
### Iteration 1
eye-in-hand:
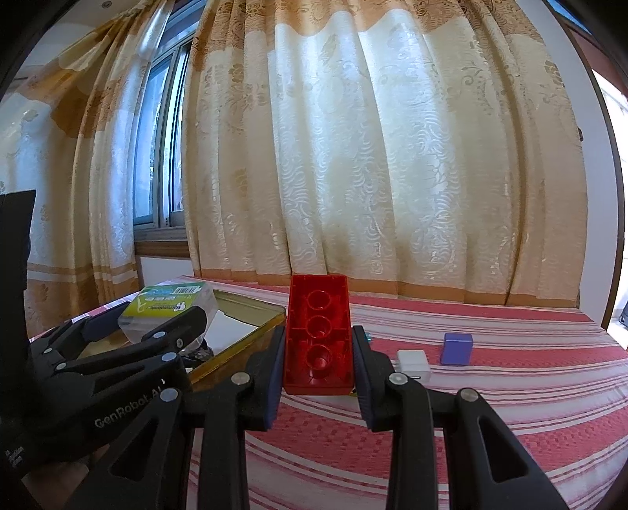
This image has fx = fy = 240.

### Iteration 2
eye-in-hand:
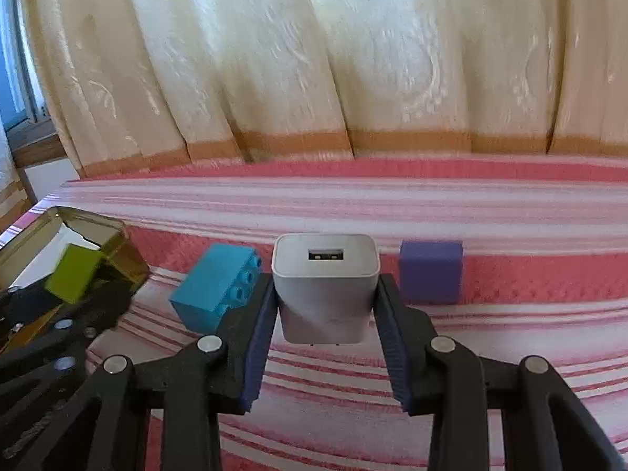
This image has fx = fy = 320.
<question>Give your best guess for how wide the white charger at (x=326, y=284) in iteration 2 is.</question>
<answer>3.4 cm</answer>
